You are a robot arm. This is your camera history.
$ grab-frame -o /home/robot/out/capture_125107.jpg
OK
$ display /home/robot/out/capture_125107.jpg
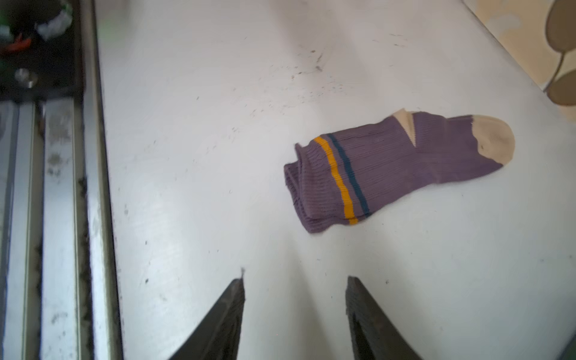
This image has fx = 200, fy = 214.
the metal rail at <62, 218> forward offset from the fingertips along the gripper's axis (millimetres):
74
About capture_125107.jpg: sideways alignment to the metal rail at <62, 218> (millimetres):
left 190
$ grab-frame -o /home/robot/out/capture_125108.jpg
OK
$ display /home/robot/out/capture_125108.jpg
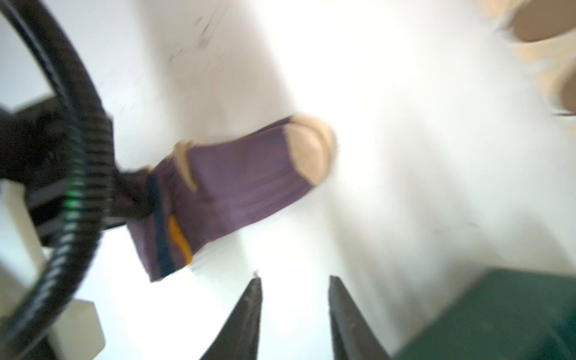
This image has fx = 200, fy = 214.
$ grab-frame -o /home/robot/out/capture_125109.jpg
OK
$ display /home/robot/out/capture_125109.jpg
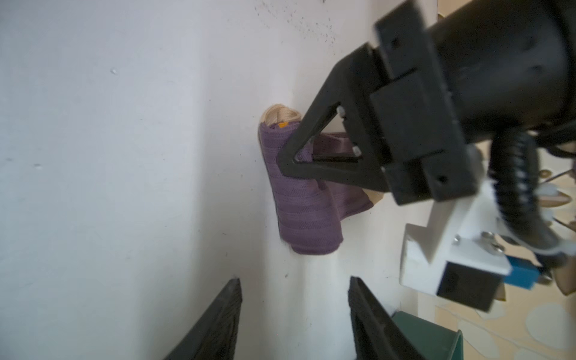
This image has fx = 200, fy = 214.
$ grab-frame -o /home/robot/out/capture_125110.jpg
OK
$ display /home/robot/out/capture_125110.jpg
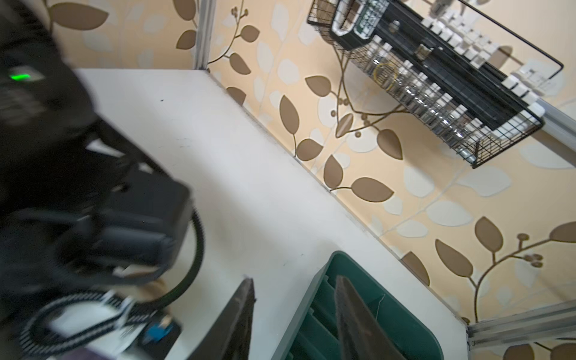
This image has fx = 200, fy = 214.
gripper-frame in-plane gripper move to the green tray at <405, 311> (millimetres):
right 198, then down 277
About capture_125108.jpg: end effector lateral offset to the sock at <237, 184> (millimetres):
left 60
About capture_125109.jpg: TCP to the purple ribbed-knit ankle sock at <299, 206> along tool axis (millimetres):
65
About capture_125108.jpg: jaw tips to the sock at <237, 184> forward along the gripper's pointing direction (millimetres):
132
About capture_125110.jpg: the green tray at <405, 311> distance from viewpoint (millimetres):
359
